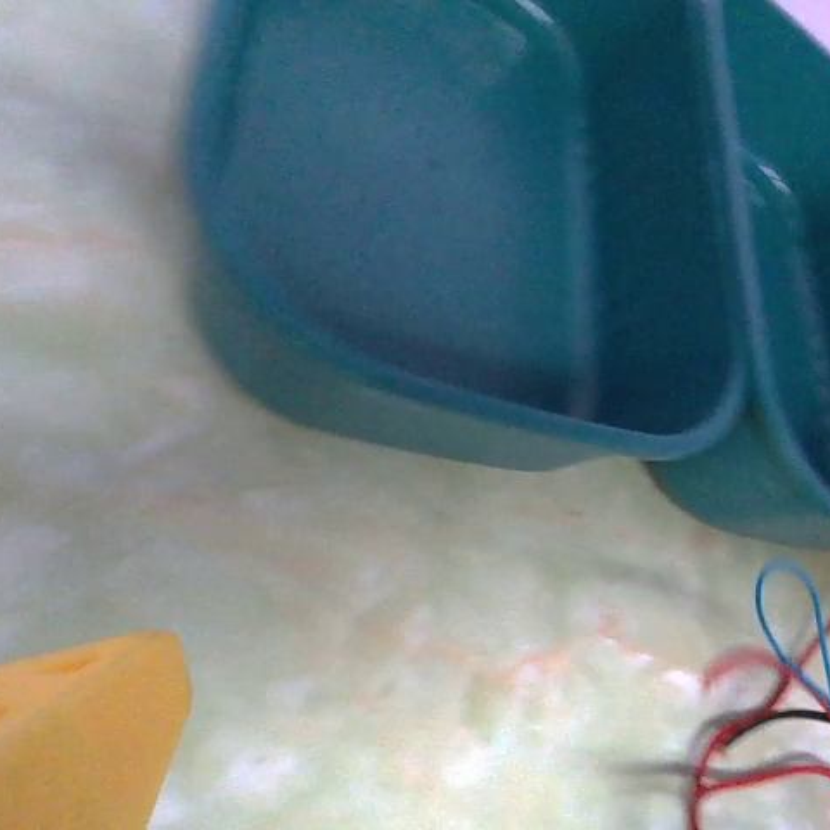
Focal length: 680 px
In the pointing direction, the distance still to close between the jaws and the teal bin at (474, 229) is 18 cm.
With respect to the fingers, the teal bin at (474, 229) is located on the left.
